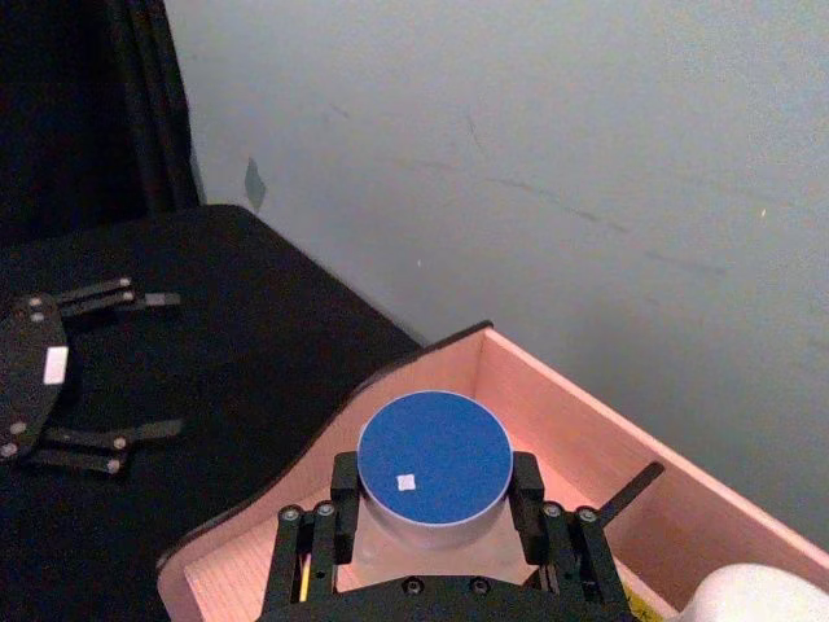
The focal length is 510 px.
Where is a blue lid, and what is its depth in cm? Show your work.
Location: (433, 452)
Endpoints: (358, 458), (512, 458)
Size in pixels = 512 - 358 = 154 px
Physical size ~ 4.5 cm
Depth = focal length * physical size / size in pixels = 510 * 4.5 / 154 = 14.9 cm
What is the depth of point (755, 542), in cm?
18.9
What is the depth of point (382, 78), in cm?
41.0
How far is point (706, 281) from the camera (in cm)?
26.6
